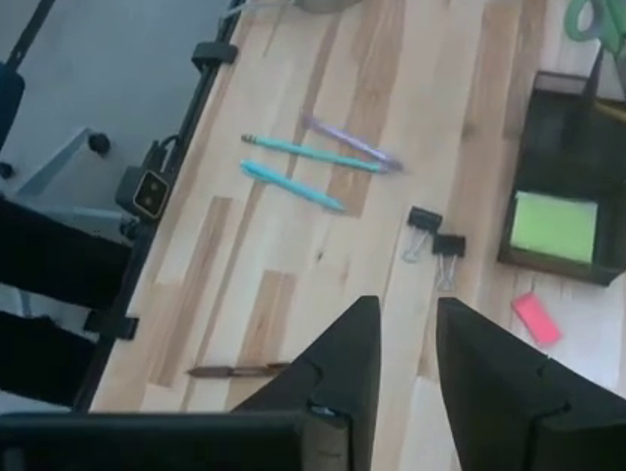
**Question:** Which way to the eraser located at x=529, y=308 from the tool tip, left or right?
(A) right
(B) left
**Answer:** (A)

**Question:** Which way to the green-handled scissors from the tool tip, left or right?
(A) right
(B) left
**Answer:** (A)

**Question:** what is distance of the eraser located at x=529, y=308 to the camera
(A) 89.8 centimeters
(B) 45.7 centimeters
**Answer:** (B)

**Question:** How far is the green-handled scissors beyond where the jaws currently end, along the gripper axis?
(A) 53.8 centimeters
(B) 33.5 centimeters
**Answer:** (B)

**Question:** In the picture from the camera on the wrist, what's the up/down difference between the green-handled scissors and the gripper's direction line?
(A) 9.3 centimeters down
(B) 9.3 centimeters up
**Answer:** (B)

